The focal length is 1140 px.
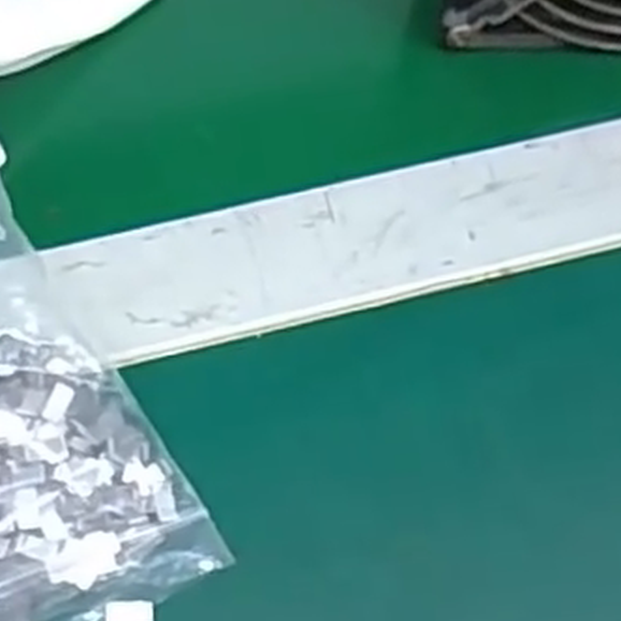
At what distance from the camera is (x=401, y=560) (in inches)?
10.55

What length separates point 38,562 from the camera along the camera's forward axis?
258 mm

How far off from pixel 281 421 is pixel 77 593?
0.219ft

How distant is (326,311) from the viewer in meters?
0.303

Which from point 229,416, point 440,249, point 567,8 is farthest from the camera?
point 567,8

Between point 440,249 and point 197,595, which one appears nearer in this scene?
point 197,595

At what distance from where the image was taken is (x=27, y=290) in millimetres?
298

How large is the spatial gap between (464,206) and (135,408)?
0.362 ft

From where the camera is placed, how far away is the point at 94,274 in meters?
0.305

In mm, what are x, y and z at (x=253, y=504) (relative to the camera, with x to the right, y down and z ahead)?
(-14, 47, 273)

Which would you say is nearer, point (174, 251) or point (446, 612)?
point (446, 612)

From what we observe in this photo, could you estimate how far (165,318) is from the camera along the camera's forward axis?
0.977 ft

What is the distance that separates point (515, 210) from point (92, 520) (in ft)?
0.478

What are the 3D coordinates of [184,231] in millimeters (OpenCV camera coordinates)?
(-35, -22, 315)

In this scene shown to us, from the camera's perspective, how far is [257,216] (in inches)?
12.49

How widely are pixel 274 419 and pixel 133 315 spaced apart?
47 mm

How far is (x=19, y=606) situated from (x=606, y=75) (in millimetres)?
303

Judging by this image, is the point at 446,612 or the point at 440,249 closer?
the point at 446,612

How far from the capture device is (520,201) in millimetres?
326

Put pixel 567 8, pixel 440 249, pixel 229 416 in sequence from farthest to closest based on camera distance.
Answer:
1. pixel 567 8
2. pixel 440 249
3. pixel 229 416

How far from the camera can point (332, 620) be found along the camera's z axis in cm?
26.0

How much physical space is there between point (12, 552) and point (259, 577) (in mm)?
58

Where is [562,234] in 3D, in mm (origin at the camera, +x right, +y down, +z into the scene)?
(68, -20, 320)
